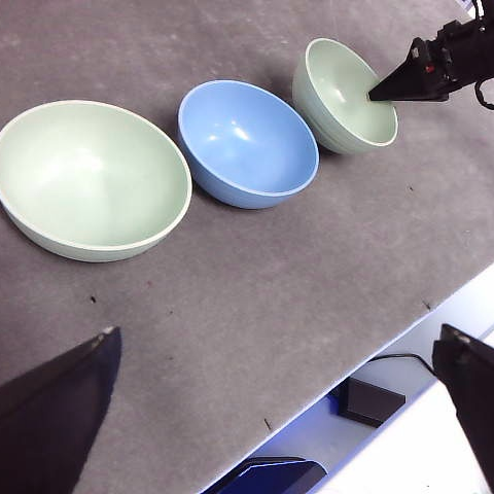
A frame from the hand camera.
### Is the top bowl seen at (91,180) found on the right side of the jaws from the camera's view?
No.

### How far must the fingertips go to be at the blue bowl seen at (250,149)? No need to be exact.
Roughly 39cm.

### From the fingertips, how far forward (along the gripper axis) is the top bowl seen at (91,180)? No need to be exact.
Roughly 28cm.

